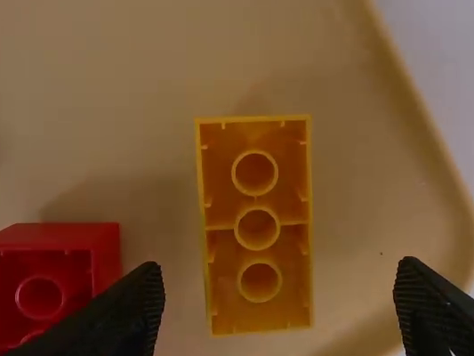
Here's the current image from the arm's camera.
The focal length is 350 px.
Where's the tray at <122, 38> relative to you, gripper frame, all three ways in cm? Roughly 5.1 centimeters to the left, 5.7 centimeters up and 4.7 centimeters forward.
Is the pointing axis of your fingers within 3 centimeters of the red plastic block at <46, 269>? (Y/N) N
How far vertically does the yellow plastic block at <252, 158> sit from the gripper's forward line, in the gripper's own frame in cm? Move 2.7 centimeters up.
Along the line the hand is pointing, how far ahead of the fingertips does the yellow plastic block at <252, 158> lie in cm? Looks like 2.0 centimeters.
